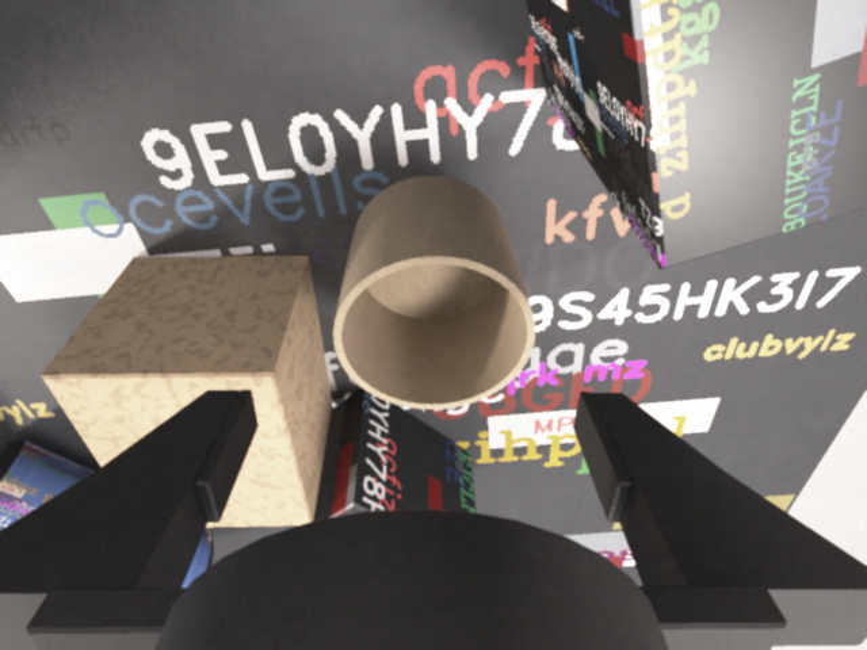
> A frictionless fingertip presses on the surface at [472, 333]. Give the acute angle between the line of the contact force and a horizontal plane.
Roughly 1°
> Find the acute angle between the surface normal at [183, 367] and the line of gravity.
Roughly 88°
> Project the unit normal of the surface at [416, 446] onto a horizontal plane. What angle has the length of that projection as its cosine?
Roughly 0°
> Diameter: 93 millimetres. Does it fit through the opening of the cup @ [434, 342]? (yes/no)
No
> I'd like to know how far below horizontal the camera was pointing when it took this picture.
Roughly 51°
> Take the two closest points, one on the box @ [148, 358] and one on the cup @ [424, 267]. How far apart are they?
Roughly 16 millimetres
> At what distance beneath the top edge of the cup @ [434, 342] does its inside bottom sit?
Roughly 44 millimetres
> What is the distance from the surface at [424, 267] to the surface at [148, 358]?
Roughly 92 millimetres
